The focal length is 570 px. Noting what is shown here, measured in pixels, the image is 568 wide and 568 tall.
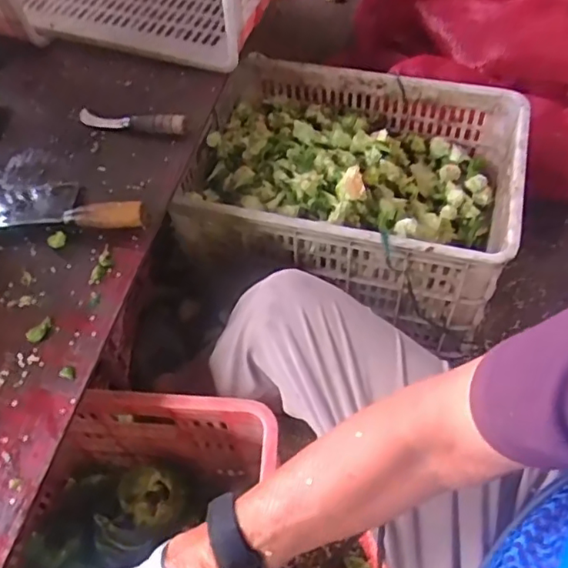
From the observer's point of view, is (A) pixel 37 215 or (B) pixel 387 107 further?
(B) pixel 387 107

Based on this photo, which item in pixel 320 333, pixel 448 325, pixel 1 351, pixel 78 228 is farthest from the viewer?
pixel 448 325

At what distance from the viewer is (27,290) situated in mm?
679

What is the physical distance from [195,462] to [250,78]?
26.11 inches

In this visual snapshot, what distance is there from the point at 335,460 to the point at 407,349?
0.220m

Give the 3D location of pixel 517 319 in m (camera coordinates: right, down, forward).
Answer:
(0.420, 0.064, 1.030)

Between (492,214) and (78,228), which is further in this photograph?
(492,214)

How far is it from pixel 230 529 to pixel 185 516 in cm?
37.5

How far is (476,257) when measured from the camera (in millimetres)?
777

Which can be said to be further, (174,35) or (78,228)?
(174,35)

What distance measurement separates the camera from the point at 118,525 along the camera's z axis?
0.779 metres

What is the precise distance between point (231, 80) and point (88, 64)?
0.789 ft

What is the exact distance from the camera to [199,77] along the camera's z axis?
0.902 m

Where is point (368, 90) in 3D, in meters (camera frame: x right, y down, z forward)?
(0.147, -0.337, 0.996)

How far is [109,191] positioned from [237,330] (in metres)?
0.279

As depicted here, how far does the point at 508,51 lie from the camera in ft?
3.785

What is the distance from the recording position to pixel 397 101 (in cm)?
99.3

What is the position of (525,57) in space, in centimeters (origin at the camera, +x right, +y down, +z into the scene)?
(49.5, -46.5, 117.4)

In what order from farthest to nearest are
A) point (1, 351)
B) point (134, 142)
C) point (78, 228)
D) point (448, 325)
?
point (448, 325) > point (134, 142) > point (78, 228) > point (1, 351)

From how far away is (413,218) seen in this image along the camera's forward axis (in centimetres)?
91.0

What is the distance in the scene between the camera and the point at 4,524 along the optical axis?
0.535 metres

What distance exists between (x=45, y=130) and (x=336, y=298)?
0.541m

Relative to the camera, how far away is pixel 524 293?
105.8 cm
